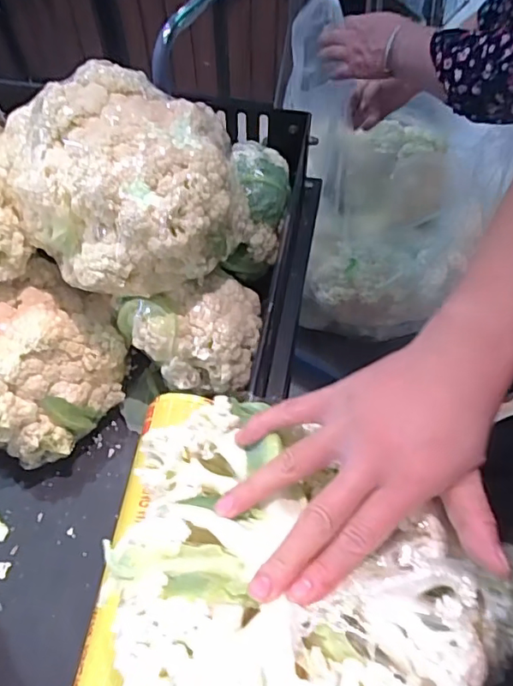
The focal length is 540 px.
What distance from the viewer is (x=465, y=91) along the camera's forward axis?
2.137 ft

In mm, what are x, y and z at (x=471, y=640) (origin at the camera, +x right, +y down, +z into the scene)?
(105, 145, 262)

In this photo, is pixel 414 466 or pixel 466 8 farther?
pixel 466 8

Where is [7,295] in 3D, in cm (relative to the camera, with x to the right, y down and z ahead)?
(-24.4, -4.6, 52.0)

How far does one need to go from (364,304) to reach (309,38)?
51.3cm

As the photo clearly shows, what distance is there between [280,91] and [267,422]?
50.95 inches

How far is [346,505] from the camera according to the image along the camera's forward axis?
0.275 meters

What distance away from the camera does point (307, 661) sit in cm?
26.6

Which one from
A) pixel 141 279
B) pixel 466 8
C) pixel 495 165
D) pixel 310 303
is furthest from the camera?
pixel 466 8

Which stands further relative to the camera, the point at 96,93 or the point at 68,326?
the point at 68,326

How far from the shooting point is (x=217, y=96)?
6.752 ft

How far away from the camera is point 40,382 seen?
510 mm

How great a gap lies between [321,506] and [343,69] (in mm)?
741

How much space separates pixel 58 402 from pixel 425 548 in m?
0.377

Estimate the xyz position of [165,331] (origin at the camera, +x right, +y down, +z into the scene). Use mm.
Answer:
(-88, -11, 521)

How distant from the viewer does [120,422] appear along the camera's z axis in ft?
1.963

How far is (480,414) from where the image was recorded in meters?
0.289

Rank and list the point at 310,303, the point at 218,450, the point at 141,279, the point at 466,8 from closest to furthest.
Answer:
1. the point at 218,450
2. the point at 141,279
3. the point at 310,303
4. the point at 466,8

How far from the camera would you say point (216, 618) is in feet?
0.919

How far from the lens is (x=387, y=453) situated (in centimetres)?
27.9

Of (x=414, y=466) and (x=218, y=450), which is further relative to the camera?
(x=218, y=450)

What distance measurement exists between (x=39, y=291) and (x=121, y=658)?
1.201ft

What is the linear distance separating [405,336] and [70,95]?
1.027 m
